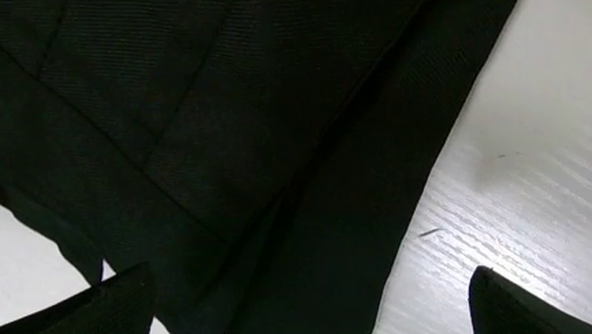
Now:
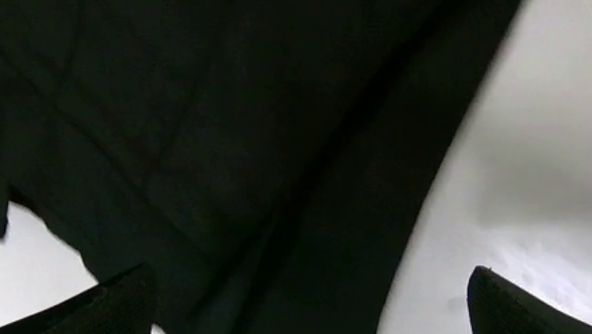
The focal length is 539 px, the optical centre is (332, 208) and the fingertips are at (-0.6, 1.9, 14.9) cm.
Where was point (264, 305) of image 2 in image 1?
[263, 282]
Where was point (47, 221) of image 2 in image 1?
[15, 207]
